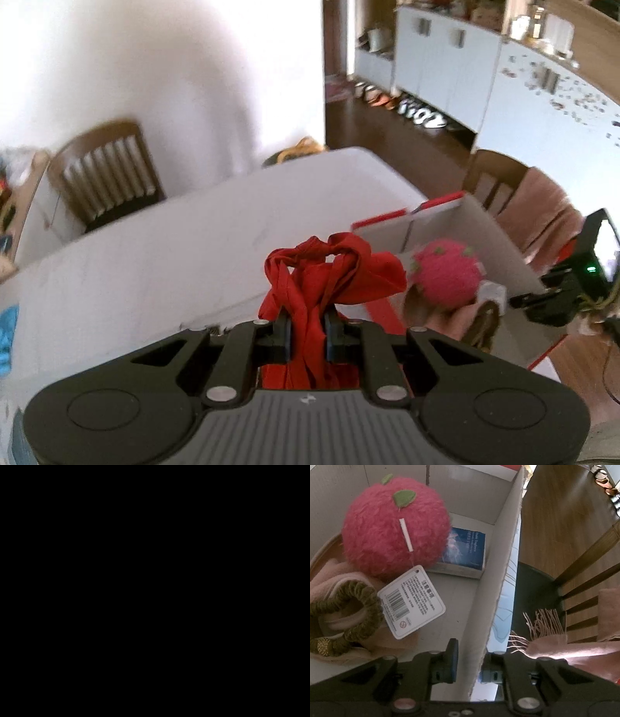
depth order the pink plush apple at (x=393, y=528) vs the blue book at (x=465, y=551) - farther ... blue book
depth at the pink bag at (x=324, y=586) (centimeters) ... 14
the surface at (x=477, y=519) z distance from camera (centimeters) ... 27
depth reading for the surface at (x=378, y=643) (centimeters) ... 15
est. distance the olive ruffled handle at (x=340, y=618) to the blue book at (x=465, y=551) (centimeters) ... 14
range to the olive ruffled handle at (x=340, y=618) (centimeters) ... 14
